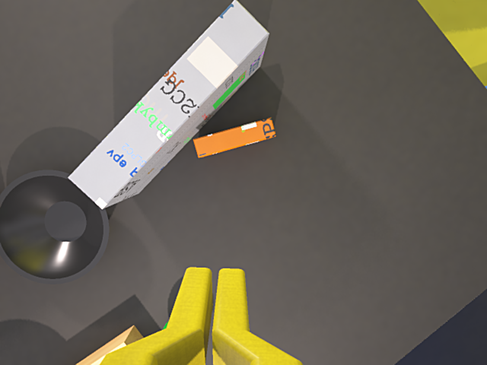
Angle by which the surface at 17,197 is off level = 51°
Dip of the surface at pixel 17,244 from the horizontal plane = 48°
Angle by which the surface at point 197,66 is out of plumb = 90°
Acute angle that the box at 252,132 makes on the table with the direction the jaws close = 17°
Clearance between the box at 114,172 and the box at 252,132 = 0.5 centimetres
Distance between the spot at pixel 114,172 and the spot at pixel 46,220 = 12.9 centimetres
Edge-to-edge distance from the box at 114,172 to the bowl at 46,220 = 1.5 centimetres
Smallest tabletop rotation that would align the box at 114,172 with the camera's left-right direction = 46°
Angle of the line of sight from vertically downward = 5°
